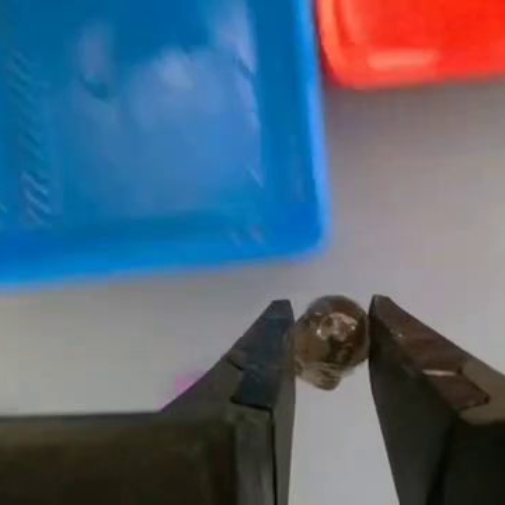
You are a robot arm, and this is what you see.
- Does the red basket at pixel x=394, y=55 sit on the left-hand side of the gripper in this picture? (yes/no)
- no
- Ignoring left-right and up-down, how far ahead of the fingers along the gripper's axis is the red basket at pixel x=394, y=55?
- 2.0 inches in the pointing direction.
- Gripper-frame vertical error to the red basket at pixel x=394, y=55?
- The gripper should go 2.5 inches up.
